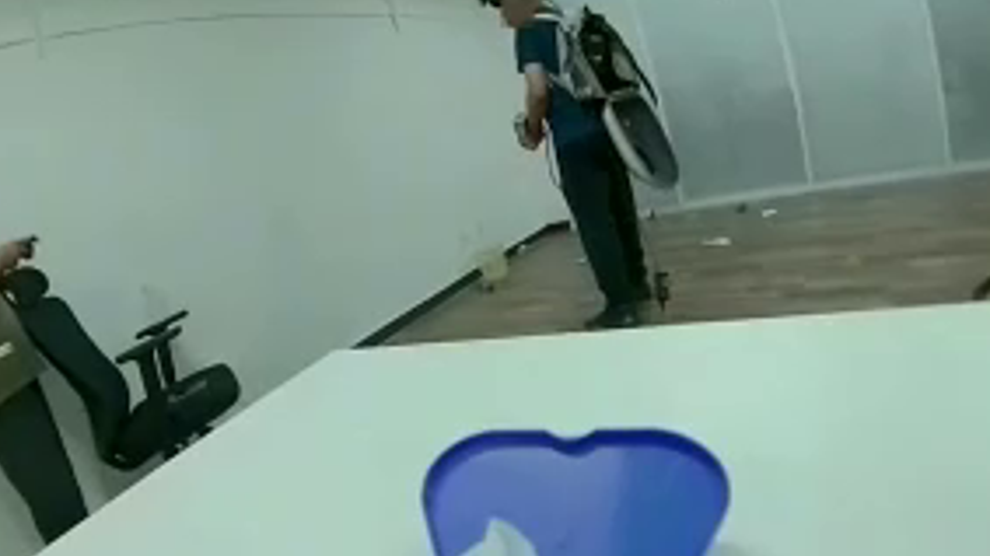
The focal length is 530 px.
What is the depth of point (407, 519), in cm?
25.8
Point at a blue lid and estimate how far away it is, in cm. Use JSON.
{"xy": [617, 512], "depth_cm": 16.7}
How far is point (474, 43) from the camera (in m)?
4.083
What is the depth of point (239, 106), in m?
2.505
